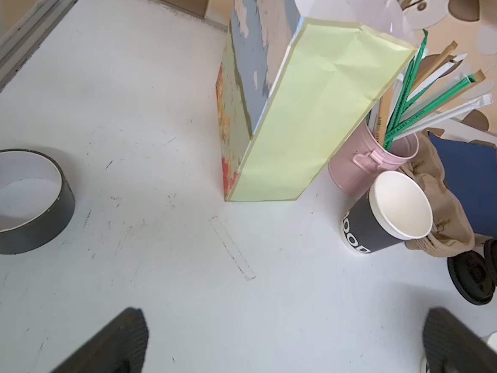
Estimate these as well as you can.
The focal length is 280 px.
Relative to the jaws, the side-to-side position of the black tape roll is 29.5 centimeters to the left.
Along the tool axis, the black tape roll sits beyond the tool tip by 19.5 centimeters.
